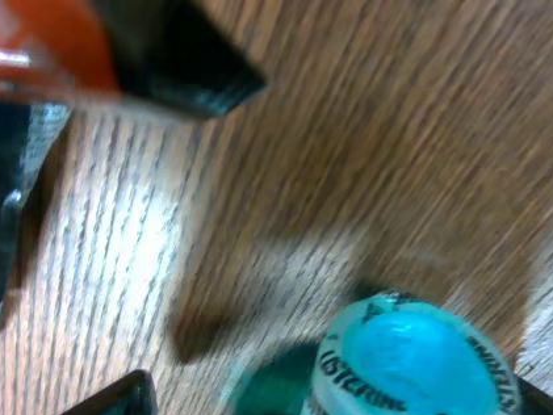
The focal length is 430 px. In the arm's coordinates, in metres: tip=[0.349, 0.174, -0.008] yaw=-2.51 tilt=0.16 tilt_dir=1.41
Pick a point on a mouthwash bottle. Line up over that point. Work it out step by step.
Mouthwash bottle: at (413, 402)
Where the gripper would land: (324, 372)
Error right in the picture ≈ 0.015 m
Error up in the picture ≈ 0.026 m, ignoring height (the point only appears below the landing spot because of the viewpoint)
Picture right, in the arm's axes = (cos(yaw), sin(yaw)) = (cos(-2.51), sin(-2.51)) = (-0.807, -0.590)
Picture up, in the arm's axes = (-sin(yaw), cos(yaw)) = (0.590, -0.807)
Move = error right * picture right + error up * picture up = 0.015 * (-0.807, -0.590) + 0.026 * (0.590, -0.807) = (0.003, -0.030) m
New position = tip + move = (0.349, 0.174) + (0.003, -0.030) = (0.352, 0.144) m
Length of the move = sqrt(0.003^2 + (-0.030)^2) = 0.030 m
Lined up already (within 0.02 m)? 0.030 >= 0.02, so no
